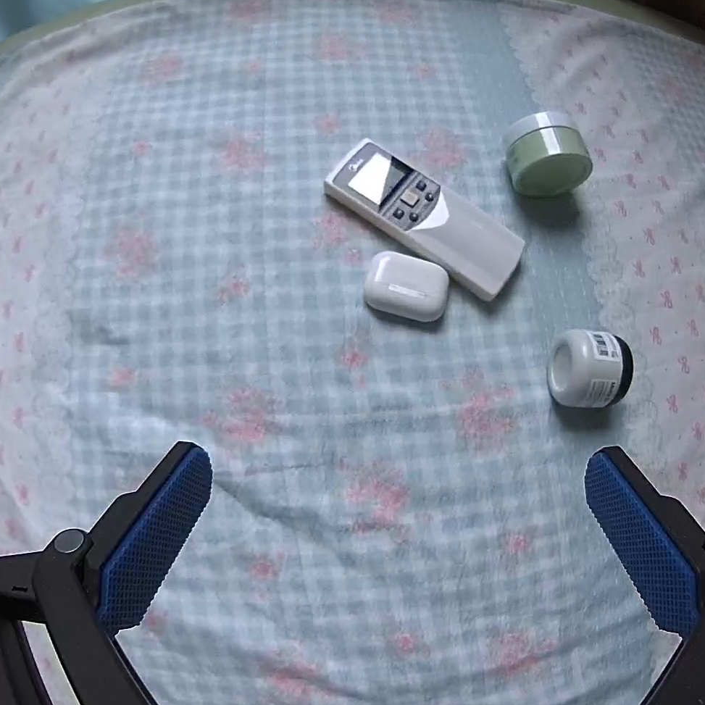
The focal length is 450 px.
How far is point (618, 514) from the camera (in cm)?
9.2
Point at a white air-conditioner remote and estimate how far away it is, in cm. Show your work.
Pixel: (434, 222)
Edges: (341, 159), (510, 274)
Size in the image = √((510 − 341)² + (274 − 159)²) = 204 px
Real size ≈ 15.5 cm
Distance = focal length × real size ÷ size in the image = 450 × 15.5 ÷ 204 = 34.2 cm
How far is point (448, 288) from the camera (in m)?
0.32
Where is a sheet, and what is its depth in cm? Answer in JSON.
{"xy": [103, 258], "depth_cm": 29.4}
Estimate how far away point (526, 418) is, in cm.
30.8
